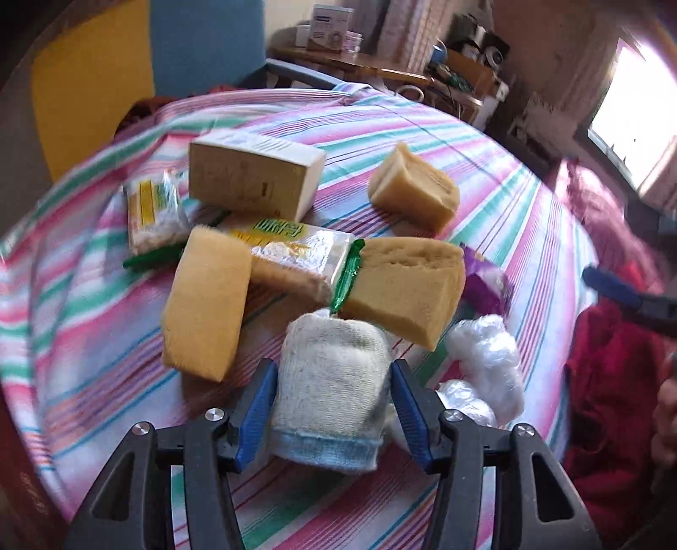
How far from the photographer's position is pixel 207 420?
2.79 inches

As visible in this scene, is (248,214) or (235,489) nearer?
(235,489)

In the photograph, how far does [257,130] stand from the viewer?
0.271 m

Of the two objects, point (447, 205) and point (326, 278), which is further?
point (447, 205)

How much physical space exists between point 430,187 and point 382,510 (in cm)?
24.0

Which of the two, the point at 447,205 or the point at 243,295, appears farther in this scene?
the point at 447,205

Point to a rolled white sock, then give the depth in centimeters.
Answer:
(334, 381), 10.3 centimeters

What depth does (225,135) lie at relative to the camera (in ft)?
0.533

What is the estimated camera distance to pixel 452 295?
142 mm

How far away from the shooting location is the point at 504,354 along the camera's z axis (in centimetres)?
12.9

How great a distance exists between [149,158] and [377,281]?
0.254 metres

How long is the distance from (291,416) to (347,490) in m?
0.061

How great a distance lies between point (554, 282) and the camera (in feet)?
0.774

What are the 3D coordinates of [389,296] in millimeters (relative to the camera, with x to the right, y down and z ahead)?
(30, 0, 136)

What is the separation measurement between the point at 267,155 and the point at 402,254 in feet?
0.355

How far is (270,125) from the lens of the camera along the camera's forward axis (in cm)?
28.3

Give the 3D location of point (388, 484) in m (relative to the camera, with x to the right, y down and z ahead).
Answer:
(0.031, 0.104, 0.114)

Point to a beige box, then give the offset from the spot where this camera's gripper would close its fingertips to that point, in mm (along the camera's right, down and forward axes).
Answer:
[254, 182], offset (-54, -113, 32)

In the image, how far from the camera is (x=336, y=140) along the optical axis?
0.939 ft
